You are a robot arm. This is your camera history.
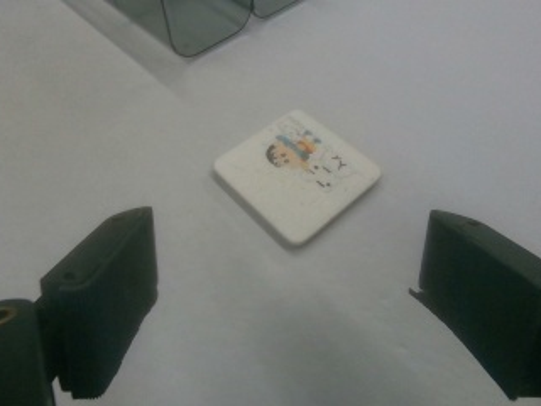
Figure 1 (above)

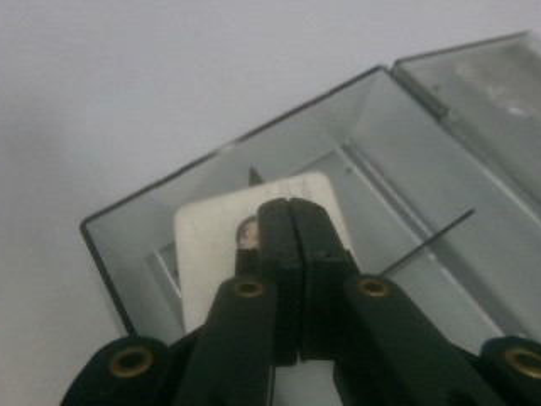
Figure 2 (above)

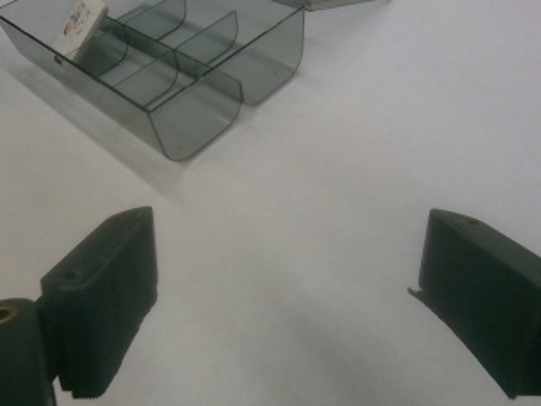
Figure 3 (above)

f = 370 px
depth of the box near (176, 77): 25 centimetres
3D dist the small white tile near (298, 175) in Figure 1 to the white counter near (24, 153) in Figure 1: 14 centimetres
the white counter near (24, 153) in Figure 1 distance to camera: 18 centimetres
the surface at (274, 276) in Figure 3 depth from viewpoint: 17 centimetres
